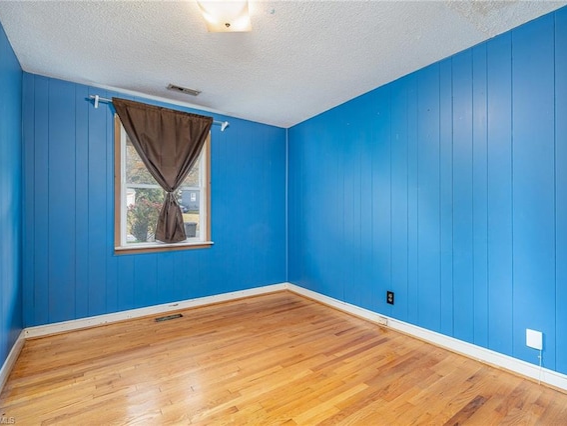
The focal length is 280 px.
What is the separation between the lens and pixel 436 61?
2497mm

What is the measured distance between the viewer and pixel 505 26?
2.01 m

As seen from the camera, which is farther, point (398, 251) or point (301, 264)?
point (301, 264)

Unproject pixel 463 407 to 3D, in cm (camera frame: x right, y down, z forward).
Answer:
(113, 122, 171)

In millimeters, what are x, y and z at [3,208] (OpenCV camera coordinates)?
(-2049, -33, 2101)

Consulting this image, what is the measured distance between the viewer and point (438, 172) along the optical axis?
252 centimetres

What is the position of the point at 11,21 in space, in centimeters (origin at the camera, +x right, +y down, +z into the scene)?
(-195, -137, 206)

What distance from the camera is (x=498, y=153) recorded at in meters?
2.14

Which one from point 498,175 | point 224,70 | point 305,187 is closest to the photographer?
point 498,175

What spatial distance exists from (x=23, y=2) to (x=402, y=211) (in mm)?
3360

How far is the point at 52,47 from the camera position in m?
2.36

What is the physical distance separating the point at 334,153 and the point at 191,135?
186cm

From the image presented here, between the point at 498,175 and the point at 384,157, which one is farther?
the point at 384,157

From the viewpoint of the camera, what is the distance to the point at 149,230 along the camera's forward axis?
3418 millimetres

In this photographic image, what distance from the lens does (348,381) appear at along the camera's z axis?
6.57 ft

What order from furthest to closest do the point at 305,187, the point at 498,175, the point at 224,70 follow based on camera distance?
the point at 305,187
the point at 224,70
the point at 498,175

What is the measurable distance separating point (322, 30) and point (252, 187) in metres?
2.43

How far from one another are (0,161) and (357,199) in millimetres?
3183

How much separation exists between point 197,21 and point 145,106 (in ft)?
5.23

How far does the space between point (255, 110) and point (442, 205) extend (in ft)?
8.50

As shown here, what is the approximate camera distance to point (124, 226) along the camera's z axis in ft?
10.7

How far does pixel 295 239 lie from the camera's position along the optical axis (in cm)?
436

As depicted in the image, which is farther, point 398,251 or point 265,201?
point 265,201
